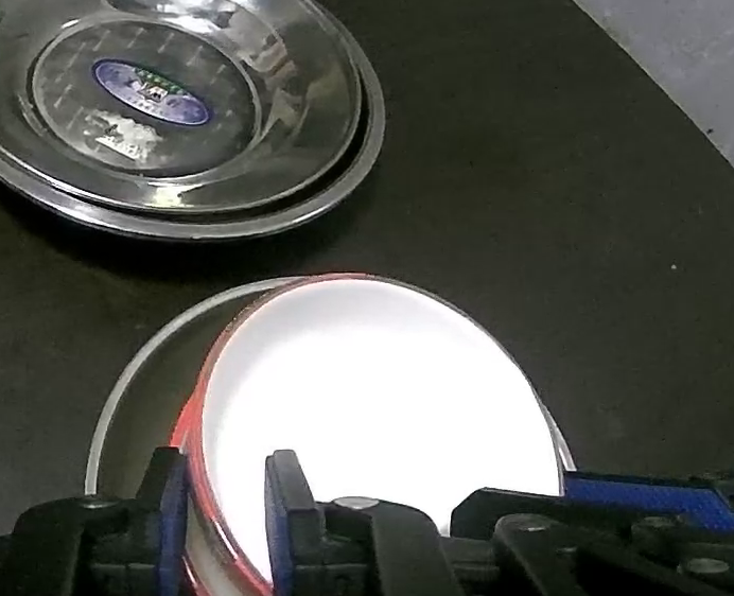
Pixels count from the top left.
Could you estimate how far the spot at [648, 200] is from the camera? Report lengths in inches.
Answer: 15.3 in.
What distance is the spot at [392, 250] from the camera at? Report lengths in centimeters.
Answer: 30.1 cm.
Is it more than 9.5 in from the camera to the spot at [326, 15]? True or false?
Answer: True.
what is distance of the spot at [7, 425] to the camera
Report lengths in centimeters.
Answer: 20.8 cm.
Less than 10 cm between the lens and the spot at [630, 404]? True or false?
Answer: False.
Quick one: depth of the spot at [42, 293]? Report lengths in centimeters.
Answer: 23.6 cm.
